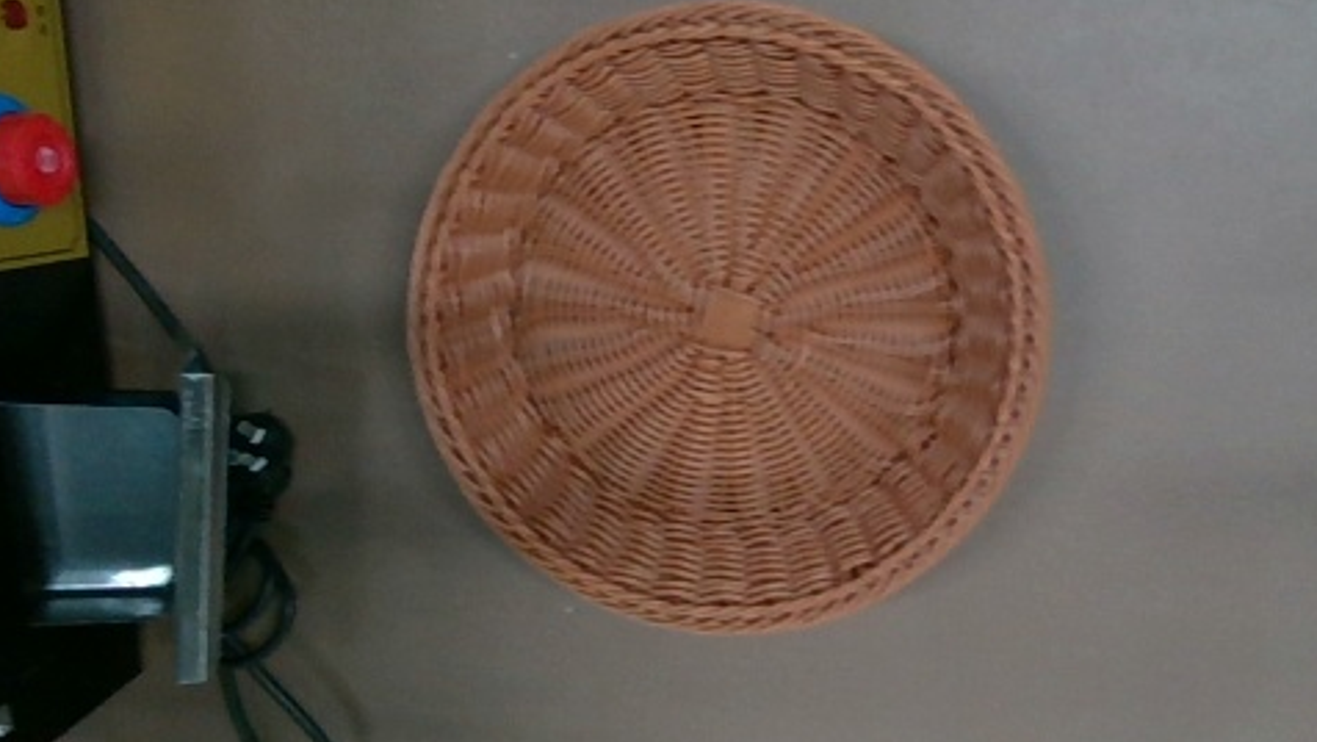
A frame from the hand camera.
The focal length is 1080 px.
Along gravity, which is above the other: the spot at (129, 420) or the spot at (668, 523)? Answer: The spot at (129, 420) is higher.
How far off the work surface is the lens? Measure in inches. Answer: The camera is at 21.0 inches.
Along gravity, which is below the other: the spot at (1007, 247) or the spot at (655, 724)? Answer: The spot at (655, 724) is lower.
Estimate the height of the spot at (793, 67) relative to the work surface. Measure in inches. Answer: Its height is 1.6 inches.
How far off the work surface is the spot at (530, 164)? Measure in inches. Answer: Its height is 1.2 inches.
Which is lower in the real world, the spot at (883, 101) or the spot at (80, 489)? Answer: It's the spot at (883, 101).
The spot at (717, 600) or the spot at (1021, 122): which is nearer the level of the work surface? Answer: The spot at (1021, 122) is lower.
